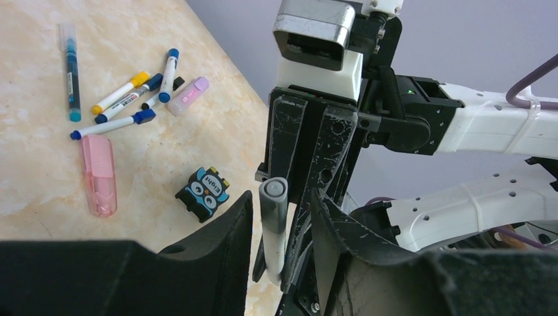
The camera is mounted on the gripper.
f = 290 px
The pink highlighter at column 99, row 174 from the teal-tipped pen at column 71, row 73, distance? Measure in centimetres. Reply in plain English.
Taking depth into account, the pink highlighter at column 99, row 174 and the teal-tipped pen at column 71, row 73 are 12.7 centimetres apart.
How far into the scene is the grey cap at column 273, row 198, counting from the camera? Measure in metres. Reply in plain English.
Looking through the camera, the grey cap at column 273, row 198 is about 0.117 metres away.
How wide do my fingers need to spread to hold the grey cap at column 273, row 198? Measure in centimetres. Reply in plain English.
The estimated width of the grey cap at column 273, row 198 is 1.2 centimetres.
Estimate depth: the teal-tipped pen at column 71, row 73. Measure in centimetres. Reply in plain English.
The distance from the camera to the teal-tipped pen at column 71, row 73 is 30.6 centimetres.
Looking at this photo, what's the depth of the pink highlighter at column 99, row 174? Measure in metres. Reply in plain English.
In this image, the depth of the pink highlighter at column 99, row 174 is roughly 0.268 metres.
